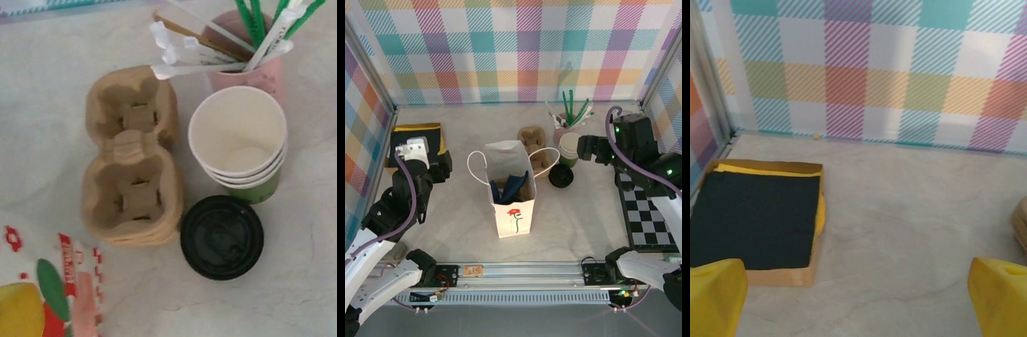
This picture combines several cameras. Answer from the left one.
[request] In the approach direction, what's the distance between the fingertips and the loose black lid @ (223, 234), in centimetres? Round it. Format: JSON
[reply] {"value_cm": 27}
